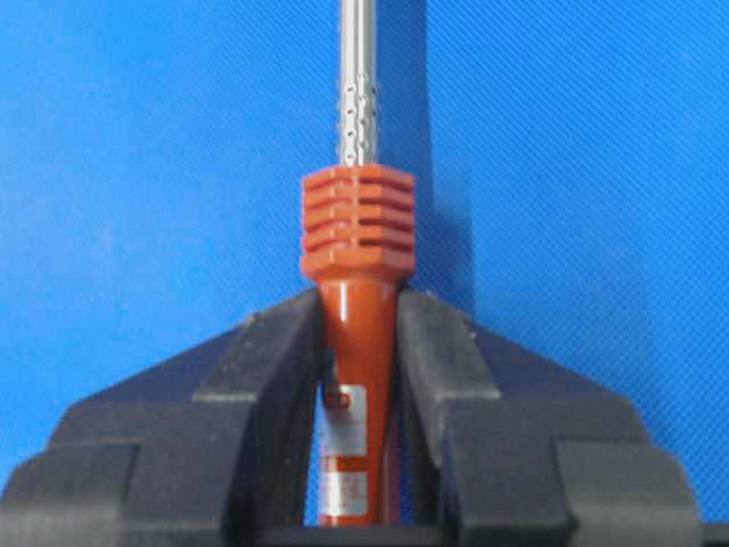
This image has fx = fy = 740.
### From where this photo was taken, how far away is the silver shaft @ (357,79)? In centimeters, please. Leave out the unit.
15.4

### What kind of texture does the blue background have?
Fine diagonal weave

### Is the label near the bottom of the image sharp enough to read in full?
No, too blurry

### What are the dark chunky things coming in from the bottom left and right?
Gripper fingers

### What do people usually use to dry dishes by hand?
A dish towel

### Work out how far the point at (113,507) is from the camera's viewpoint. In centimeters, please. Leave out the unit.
6.8

